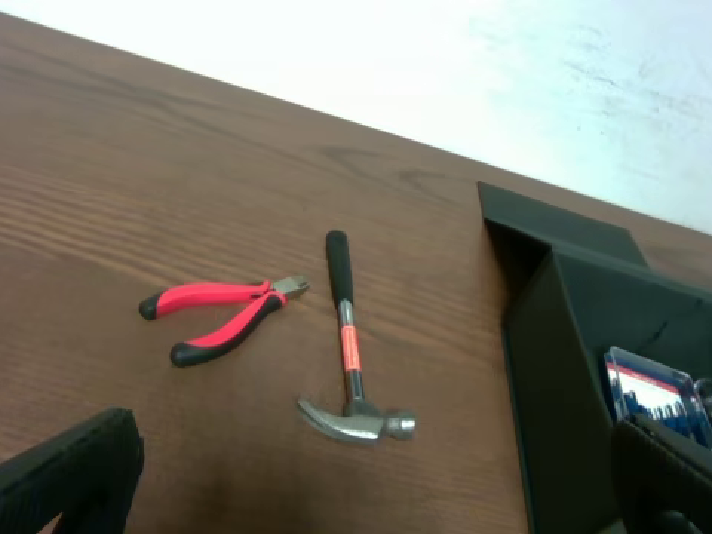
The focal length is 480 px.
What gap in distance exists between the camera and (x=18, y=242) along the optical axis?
31.3cm

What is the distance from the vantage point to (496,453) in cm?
28.6

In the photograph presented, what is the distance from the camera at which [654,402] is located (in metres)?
0.341

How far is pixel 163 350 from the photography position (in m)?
0.280

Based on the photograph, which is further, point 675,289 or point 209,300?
point 675,289

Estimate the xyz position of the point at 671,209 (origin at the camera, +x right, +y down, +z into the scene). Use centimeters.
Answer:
(41.9, -7.6, 61.8)

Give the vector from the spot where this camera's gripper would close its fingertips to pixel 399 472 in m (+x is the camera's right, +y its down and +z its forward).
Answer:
(0.021, 0.078, 0.165)

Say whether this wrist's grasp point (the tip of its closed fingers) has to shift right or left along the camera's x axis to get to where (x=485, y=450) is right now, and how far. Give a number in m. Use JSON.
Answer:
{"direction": "right", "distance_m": 0.075}

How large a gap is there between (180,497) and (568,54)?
0.549m

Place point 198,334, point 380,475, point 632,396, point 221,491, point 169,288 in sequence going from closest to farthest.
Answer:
point 221,491 < point 380,475 < point 198,334 < point 169,288 < point 632,396

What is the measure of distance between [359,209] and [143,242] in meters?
0.188

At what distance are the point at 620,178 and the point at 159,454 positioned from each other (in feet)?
1.976

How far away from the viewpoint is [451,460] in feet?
0.898

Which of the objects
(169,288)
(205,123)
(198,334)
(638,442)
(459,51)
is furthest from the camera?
(459,51)

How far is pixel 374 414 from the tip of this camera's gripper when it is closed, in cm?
18.5

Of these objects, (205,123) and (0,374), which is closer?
(0,374)

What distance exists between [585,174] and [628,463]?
23.25 inches

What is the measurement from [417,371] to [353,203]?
19.2 cm

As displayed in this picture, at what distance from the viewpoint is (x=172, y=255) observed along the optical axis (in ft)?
1.116

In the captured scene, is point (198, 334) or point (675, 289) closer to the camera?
point (198, 334)

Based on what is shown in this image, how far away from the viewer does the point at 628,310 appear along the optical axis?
0.345 m

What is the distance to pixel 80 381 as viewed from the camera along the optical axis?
0.254 m

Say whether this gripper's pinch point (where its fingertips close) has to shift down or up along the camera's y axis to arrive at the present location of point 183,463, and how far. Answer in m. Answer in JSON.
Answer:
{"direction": "down", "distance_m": 0.061}

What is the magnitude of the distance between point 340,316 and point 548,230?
0.298 metres

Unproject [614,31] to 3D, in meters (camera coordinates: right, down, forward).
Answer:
(0.277, -0.251, 0.499)

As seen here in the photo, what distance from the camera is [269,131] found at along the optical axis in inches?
20.32

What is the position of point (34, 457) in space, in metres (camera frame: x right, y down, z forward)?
(-0.048, 0.028, 0.073)
